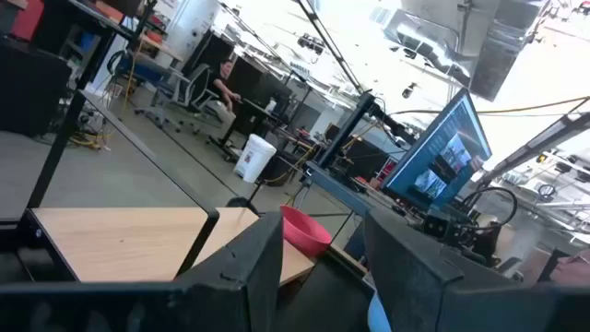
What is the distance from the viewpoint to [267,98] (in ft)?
14.22

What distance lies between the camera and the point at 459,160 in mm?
1124

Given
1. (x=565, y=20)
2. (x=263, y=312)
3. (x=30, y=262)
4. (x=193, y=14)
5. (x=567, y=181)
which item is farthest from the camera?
(x=193, y=14)

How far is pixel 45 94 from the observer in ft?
6.49

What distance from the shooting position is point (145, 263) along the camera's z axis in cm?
33.0

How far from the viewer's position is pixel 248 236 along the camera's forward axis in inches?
3.16

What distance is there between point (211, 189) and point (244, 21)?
123.26 inches

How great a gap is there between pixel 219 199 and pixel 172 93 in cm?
184.5

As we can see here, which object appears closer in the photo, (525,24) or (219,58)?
(525,24)

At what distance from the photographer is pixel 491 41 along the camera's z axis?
116.40 inches

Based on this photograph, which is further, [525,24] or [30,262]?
[525,24]

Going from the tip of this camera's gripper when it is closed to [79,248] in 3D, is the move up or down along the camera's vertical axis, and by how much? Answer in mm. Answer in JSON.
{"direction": "down", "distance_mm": 60}

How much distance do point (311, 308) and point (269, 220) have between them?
0.49 m

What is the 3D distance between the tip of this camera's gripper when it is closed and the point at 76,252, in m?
0.29

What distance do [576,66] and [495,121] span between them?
0.90 metres

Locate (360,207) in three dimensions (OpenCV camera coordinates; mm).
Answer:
(248, 149, 1170)

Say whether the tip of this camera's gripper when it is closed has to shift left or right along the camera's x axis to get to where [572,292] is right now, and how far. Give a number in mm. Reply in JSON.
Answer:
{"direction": "right", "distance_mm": 22}

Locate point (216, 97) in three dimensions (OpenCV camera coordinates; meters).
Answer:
(-1.101, -0.970, 4.031)

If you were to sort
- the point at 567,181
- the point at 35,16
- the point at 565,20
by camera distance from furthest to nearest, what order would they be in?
the point at 567,181 > the point at 565,20 > the point at 35,16

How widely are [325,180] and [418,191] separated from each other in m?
0.36

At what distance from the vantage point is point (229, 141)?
4.44 m

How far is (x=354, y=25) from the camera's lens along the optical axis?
161.94 inches

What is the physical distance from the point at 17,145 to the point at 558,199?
17.759 feet

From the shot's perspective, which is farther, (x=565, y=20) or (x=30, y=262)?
(x=565, y=20)

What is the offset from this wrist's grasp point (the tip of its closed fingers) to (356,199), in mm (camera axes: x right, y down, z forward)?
(221, 101, 1068)

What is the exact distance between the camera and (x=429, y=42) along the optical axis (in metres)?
3.64

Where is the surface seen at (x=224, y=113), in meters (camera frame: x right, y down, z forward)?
(-1.026, -0.774, 4.188)
